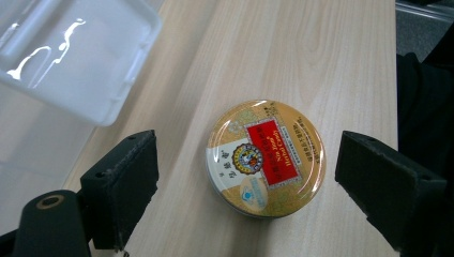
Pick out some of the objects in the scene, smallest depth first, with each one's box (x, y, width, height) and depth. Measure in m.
white plastic tray: [0, 0, 162, 126], 0.102 m
round gold tin: [206, 101, 120, 116], 0.133 m

